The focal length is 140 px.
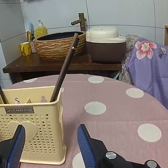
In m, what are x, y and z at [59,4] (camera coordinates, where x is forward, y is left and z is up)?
(1.083, 0.175, 0.677)

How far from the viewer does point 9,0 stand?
927 millimetres

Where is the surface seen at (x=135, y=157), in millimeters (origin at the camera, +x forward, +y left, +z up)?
(287, -128, -162)

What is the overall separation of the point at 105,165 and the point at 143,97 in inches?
18.21

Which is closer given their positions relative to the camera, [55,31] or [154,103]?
[154,103]

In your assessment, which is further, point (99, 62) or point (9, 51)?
point (9, 51)

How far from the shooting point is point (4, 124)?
8.92 inches

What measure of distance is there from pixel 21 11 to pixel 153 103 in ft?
4.145

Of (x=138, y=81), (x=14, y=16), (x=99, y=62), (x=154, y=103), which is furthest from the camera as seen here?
(x=14, y=16)

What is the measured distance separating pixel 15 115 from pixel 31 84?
43.3 cm

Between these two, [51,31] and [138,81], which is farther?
[51,31]

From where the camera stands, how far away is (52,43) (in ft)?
2.675

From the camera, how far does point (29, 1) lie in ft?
3.532

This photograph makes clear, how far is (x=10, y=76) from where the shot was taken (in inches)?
38.82

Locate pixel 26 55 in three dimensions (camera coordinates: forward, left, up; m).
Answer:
(1.130, 0.481, 0.250)

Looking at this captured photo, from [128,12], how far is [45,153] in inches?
46.86

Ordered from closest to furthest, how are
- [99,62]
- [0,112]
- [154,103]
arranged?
[0,112] < [154,103] < [99,62]

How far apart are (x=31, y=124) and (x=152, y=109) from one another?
0.376 m

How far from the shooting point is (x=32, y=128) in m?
0.231

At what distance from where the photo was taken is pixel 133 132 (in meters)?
0.354

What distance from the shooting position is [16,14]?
1.037 metres

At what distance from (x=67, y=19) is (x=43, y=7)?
24.3cm

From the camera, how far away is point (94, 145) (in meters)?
0.095
